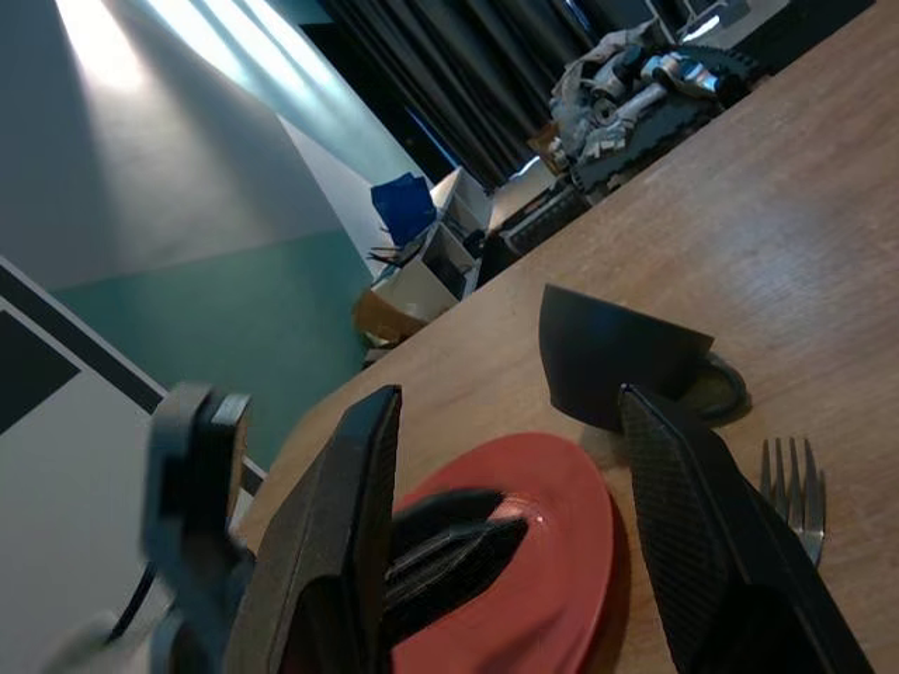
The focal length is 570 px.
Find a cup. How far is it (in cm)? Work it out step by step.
Position in the image: (613, 360)
Opposite edges: (539, 345), (742, 407)
Apparent size = √((742 − 539)² + (407 − 345)²) = 212 px
Actual size ≈ 10.2 cm
Depth = focal length × actual size ÷ apparent size = 570 × 10.2 ÷ 212 = 27.4 cm
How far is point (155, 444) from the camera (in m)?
0.184
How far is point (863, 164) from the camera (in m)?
0.342
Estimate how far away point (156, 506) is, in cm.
18.2
